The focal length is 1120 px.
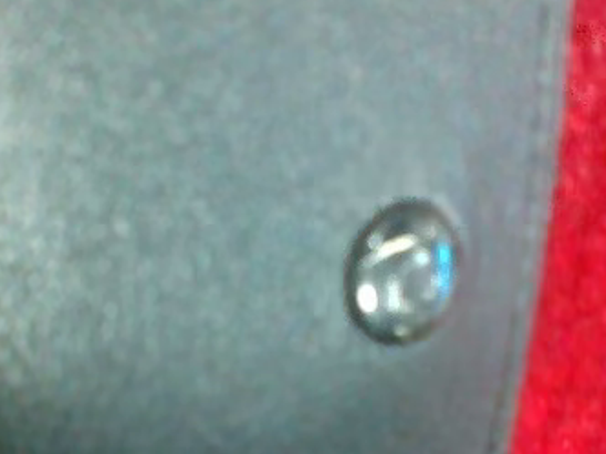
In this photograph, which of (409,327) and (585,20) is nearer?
(409,327)

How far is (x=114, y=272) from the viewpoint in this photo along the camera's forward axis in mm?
74

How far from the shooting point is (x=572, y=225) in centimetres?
11.8

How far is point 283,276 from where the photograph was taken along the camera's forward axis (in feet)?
0.262

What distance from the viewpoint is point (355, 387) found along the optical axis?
8.4cm

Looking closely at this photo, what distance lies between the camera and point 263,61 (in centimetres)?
7.7

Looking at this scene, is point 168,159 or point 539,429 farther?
point 539,429

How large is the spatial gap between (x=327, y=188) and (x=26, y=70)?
2.3 centimetres

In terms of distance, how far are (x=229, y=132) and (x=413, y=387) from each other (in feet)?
0.083

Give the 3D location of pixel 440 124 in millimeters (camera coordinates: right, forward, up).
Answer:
(10, 84, 7)

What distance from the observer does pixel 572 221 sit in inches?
4.65

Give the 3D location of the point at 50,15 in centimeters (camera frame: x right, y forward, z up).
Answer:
(-1.6, 7.0, 1.3)

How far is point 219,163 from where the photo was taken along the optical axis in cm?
7.7

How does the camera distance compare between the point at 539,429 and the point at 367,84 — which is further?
the point at 539,429

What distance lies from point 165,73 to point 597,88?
55 mm

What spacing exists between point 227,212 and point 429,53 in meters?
0.019

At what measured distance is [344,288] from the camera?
3.24 inches

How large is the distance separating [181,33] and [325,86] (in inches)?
0.43

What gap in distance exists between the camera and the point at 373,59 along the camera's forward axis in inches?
3.16

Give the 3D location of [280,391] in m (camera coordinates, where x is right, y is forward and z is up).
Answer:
(-0.002, 0.081, -0.012)
